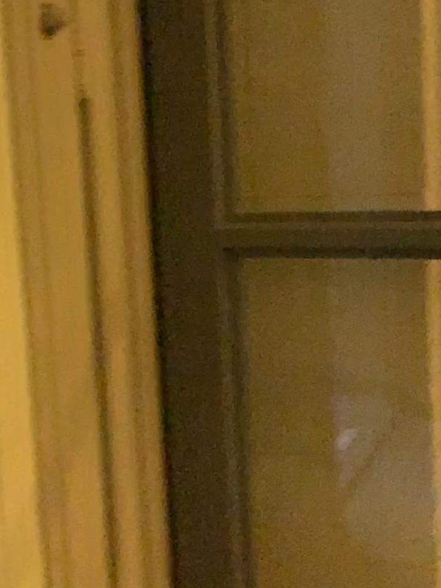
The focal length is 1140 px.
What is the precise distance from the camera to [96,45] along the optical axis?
1966mm

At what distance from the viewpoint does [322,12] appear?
6.93 ft

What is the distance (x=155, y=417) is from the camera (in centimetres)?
212

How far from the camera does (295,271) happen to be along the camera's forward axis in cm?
222

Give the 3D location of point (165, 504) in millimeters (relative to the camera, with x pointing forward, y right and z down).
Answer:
(2174, -103, 392)

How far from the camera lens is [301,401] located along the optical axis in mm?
2271

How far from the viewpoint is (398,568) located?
7.65 feet

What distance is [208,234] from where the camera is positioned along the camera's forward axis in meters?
2.11

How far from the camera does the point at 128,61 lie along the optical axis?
1984mm

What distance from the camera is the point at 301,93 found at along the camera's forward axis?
2.16 meters
